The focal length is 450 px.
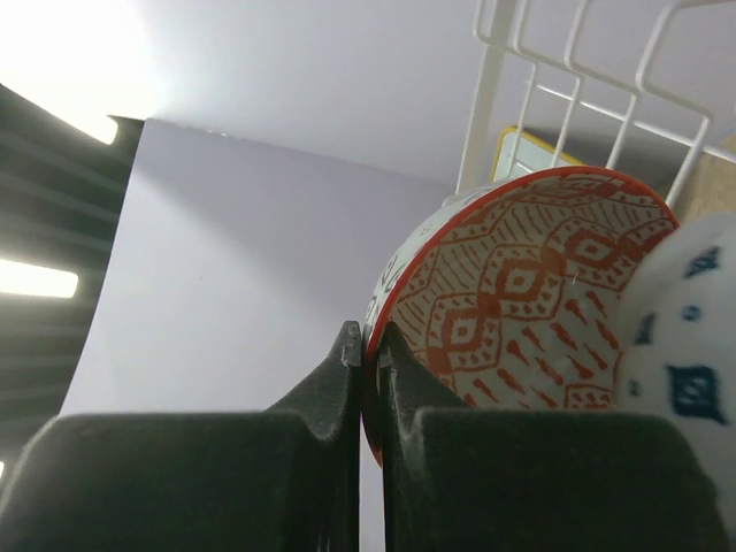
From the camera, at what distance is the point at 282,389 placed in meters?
0.824

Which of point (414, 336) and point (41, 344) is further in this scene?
point (41, 344)

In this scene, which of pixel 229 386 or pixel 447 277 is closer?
pixel 447 277

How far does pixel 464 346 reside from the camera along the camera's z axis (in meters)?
0.173

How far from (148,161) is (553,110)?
0.810 metres

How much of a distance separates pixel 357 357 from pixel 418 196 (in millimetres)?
715

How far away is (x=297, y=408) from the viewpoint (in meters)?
0.078

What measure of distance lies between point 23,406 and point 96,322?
1.756m

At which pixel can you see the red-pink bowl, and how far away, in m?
(518, 299), 0.175 m

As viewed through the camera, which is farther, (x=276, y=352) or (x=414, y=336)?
(x=276, y=352)

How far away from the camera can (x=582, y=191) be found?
155 mm

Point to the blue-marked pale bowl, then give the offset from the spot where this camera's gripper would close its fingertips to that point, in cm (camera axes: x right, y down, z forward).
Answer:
(690, 368), offset (6.4, 0.1, -6.1)

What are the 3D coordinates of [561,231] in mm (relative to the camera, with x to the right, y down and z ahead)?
(69, -19, 168)

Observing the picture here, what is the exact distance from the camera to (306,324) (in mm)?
826

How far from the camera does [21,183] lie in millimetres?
1834

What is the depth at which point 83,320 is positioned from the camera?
2367 mm

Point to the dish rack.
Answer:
[575,81]

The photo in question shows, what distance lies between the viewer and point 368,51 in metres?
0.453

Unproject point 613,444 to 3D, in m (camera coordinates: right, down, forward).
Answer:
(0.018, 0.012, 0.033)

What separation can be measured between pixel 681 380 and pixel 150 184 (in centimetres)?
101.6
